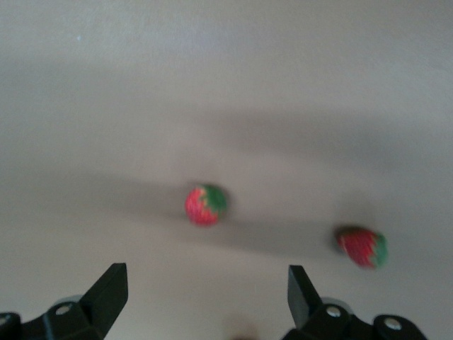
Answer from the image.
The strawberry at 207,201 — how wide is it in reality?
3.3 centimetres.
